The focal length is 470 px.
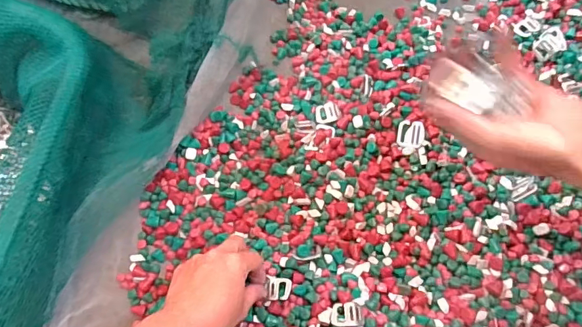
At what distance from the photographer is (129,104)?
2.115ft

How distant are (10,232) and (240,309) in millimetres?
220

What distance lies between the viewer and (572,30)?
2.082ft

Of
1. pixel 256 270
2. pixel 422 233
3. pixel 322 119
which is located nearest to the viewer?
pixel 256 270

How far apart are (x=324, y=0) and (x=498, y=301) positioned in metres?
0.48

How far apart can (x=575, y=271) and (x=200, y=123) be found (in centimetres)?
47.6

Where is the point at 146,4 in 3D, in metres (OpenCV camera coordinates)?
(-0.216, -0.237, 0.701)

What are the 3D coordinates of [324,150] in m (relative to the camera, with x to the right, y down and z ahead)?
(0.043, -0.017, 0.591)

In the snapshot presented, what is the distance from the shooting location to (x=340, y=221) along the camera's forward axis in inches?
22.00

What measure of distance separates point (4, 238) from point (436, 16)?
0.62 m

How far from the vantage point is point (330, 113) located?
2.026ft

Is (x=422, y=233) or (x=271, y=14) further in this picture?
(x=271, y=14)

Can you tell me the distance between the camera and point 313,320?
488 mm

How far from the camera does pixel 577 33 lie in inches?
24.87

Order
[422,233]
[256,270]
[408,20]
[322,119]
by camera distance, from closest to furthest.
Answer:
[256,270] < [422,233] < [322,119] < [408,20]

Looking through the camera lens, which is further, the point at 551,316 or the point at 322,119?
the point at 322,119

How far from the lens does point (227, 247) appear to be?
0.48 meters

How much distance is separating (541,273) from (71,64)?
1.804 ft

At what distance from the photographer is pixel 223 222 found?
57.5 centimetres

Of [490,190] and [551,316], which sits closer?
[551,316]

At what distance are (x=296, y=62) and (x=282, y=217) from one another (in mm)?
235

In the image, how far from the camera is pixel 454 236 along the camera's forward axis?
52.4 centimetres

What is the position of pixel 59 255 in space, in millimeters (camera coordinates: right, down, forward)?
(-259, 102, 525)
